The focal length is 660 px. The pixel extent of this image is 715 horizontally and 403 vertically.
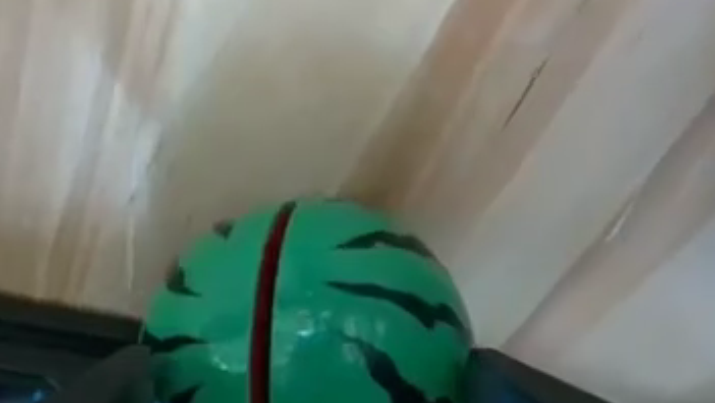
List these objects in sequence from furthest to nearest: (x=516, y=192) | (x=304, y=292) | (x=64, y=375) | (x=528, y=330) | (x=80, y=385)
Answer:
(x=528, y=330)
(x=516, y=192)
(x=64, y=375)
(x=304, y=292)
(x=80, y=385)

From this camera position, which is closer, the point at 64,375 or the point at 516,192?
the point at 64,375

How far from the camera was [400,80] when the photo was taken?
0.127m

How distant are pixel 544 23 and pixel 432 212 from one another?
0.045 meters

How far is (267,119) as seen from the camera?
0.126 m

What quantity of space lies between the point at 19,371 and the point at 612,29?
13.3 centimetres

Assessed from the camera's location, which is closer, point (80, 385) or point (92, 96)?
point (80, 385)

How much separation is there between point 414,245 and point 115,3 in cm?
6.6

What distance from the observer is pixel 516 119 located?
139mm

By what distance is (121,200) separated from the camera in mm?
131

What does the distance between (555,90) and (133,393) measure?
0.318 feet

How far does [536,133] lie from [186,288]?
7.8cm

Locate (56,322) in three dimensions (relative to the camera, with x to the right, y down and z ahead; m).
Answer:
(-0.068, 0.027, 0.139)

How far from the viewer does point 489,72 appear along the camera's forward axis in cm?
13.1

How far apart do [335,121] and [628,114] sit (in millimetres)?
60

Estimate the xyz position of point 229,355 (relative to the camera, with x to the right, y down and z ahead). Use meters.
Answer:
(-0.020, 0.024, 0.101)

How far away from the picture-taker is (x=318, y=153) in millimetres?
134

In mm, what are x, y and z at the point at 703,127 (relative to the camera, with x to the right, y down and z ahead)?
(70, -15, 149)

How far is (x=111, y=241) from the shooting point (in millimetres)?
137

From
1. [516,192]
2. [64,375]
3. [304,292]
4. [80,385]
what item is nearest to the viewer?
[80,385]

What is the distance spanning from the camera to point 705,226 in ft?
0.561

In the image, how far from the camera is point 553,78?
0.135m

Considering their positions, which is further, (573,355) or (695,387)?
(695,387)
